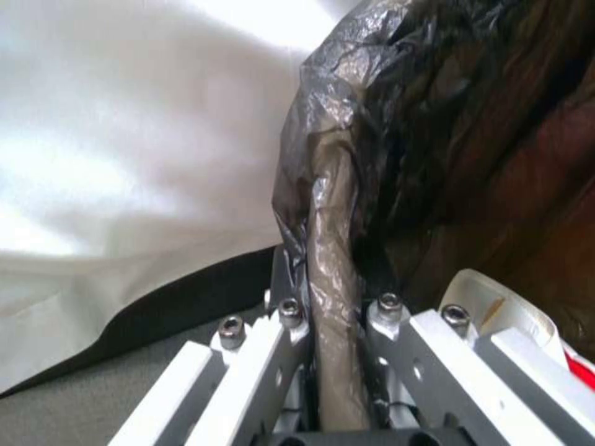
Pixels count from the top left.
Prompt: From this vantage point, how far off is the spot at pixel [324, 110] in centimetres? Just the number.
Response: 11.4

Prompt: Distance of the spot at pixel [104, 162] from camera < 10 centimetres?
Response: No

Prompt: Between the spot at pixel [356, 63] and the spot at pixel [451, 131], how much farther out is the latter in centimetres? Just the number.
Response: 3.8

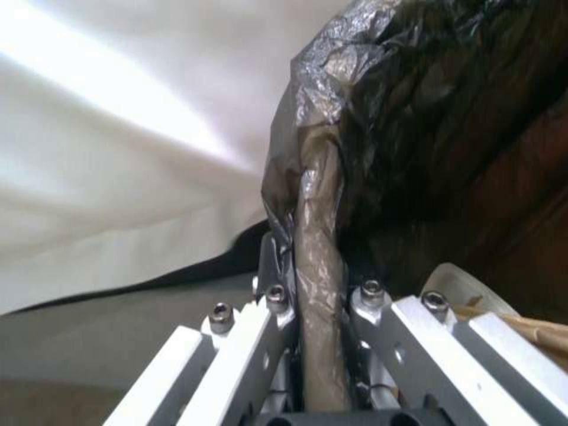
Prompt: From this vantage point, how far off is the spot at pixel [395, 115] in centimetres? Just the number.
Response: 13.0

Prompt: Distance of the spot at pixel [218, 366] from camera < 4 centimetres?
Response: No

